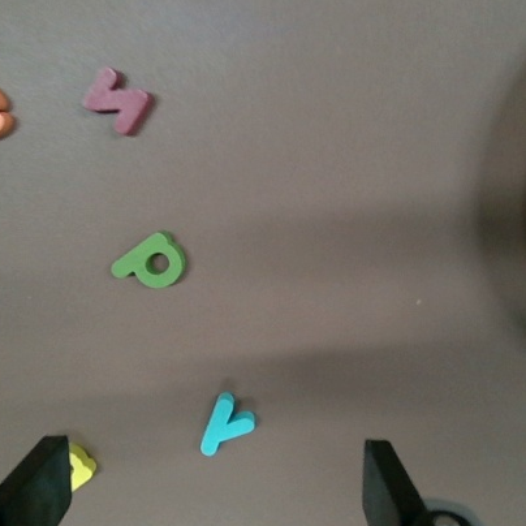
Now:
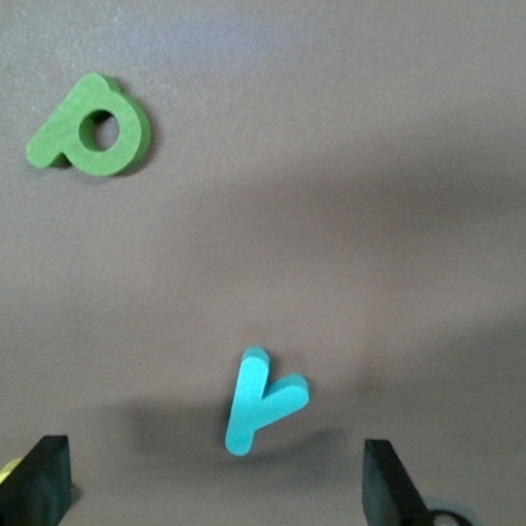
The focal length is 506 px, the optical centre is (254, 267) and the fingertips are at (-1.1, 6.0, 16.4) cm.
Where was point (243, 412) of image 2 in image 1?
[214, 430]
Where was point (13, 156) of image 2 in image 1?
[100, 266]
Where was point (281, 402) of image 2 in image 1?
[238, 427]
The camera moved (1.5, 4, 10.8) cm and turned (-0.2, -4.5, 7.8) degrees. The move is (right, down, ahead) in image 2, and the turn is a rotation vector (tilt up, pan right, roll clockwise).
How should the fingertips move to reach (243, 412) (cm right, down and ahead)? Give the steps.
In image 1: (214, 430)
Lens distortion: small
Without the rotation = (214, 430) rotated by (0.2, 4.5, -7.8) degrees = (276, 429)
Parallax in x = 276 - 243 = 33 px
Pixels from centre = 276 - 254 = 22 px
Depth = (focal length * move right - pixels from centre * move ahead) / parallax = (506 * 1.5 - 22 * 10.8) / 33 = (759 - 237.6) / 33 = 521.4 / 33 = 15.8 cm
Right of the camera = (x - centre x) * depth / focal length = (243 - 254) * 15.8 / 506 = -0.3 cm
Down from the camera = (y - centre y) * depth / focal length = (412 - 267) * 15.8 / 506 = 4.5 cm
From the fingertips = (right, down, depth) - fingertips = (-0.3, 4.5, 15.8) - (-1.1, 6.0, 16.4) = (0.8, -1.5, -0.6) cm
Between the fingers? maybe
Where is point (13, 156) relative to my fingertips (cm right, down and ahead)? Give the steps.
In image 1: (100, 266)
Lens distortion: small
Without the rotation = (100, 266) rotated by (0.2, 4.5, -7.8) degrees = (144, 282)
Parallax in x = 144 - 13 = 131 px
Pixels from centre = 144 - 254 = -110 px
Depth = (focal length * move right - pixels from centre * move ahead) / parallax = (506 * 1.5 - (-110) * 10.8) / 131 = (759 - (-1188)) / 131 = 1947 / 131 = 14.9 cm
Right of the camera = (x - centre x) * depth / focal length = (13 - 254) * 14.9 / 506 = -7.1 cm
Down from the camera = (y - centre y) * depth / focal length = (156 - 267) * 14.9 / 506 = -3.3 cm
From the fingertips = (right, down, depth) - fingertips = (-7.1, -3.3, 14.9) - (-1.1, 6.0, 16.4) = (-6.0, -9.3, -1.5) cm
Between the fingers? no
